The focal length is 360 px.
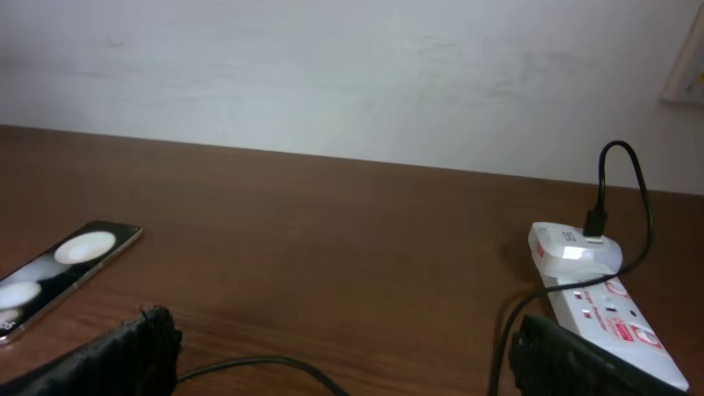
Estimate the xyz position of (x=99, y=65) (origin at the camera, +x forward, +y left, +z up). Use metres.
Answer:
(0.655, 0.462, 0.243)

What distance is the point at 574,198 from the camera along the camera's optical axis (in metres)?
0.538

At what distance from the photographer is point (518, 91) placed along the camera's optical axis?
21.29 inches

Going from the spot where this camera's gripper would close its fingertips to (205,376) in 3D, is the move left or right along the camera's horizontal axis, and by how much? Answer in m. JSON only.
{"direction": "left", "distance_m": 0.108}

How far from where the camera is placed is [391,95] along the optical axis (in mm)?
580

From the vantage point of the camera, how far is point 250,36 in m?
0.579

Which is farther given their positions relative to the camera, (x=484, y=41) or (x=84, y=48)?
(x=84, y=48)

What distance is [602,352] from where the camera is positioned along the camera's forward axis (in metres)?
0.070

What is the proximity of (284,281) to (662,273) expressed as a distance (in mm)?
412

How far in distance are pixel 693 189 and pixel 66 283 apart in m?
0.851

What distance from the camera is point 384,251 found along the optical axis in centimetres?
41.1

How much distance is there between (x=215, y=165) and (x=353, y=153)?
0.789 ft

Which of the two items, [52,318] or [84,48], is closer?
[52,318]

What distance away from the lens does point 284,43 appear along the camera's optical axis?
574mm

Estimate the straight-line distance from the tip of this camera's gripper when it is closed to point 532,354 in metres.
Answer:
0.046

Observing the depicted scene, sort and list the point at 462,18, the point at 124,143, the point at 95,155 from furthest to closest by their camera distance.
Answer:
the point at 124,143 > the point at 95,155 > the point at 462,18

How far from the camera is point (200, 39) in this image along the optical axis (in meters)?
0.596

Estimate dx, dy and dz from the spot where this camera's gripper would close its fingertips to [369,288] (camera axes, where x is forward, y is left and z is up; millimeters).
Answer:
(262, -20, -57)

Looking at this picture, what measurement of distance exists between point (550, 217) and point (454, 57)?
0.269 metres

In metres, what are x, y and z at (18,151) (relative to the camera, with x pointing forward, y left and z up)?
(0.639, 0.597, 0.082)

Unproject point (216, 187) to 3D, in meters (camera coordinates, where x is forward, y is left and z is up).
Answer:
(0.539, 0.201, 0.014)

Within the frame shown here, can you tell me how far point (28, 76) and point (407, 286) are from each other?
0.832 meters

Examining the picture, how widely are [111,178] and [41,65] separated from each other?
33.5cm

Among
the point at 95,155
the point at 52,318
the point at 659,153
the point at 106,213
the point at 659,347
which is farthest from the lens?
the point at 95,155

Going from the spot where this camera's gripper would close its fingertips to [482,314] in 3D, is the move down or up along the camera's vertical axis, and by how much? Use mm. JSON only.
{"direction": "down", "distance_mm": 74}

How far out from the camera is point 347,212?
0.484 m
